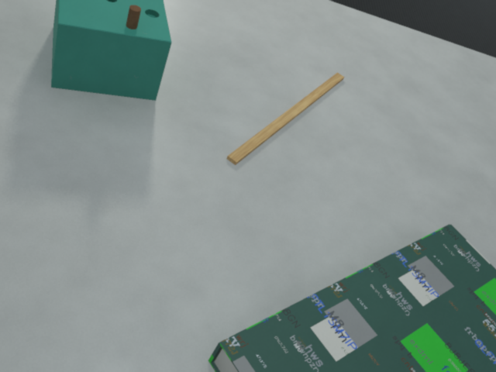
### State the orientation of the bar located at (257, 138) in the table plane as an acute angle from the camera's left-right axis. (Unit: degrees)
56

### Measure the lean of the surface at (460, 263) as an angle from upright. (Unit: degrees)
90

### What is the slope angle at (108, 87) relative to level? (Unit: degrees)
90

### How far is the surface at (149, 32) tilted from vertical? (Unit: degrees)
90

